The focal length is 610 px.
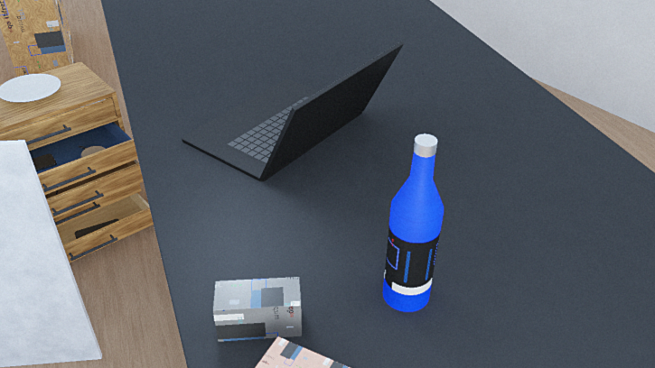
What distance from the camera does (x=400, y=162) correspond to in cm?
128.9

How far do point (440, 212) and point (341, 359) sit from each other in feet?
0.85

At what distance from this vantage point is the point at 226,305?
2.892ft

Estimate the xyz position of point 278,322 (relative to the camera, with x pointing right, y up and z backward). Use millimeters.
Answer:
(-72, -205, -902)

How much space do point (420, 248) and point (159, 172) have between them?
61.4cm

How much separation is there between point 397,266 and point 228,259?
30.9cm

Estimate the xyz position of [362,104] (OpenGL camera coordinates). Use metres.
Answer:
(0.080, 0.181, -1.389)

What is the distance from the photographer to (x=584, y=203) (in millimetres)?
1187

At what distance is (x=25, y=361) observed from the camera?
1.77m

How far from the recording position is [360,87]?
1.26m

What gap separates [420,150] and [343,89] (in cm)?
41.7

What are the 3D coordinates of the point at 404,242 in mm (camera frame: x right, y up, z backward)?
(111, -84, -880)

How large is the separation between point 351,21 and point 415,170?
3.770 feet

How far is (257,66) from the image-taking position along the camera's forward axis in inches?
64.15

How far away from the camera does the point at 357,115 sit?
1428 mm

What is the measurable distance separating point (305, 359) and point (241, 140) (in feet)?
2.09

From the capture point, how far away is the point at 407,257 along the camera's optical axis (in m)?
0.89

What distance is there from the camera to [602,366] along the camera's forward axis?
2.898 ft
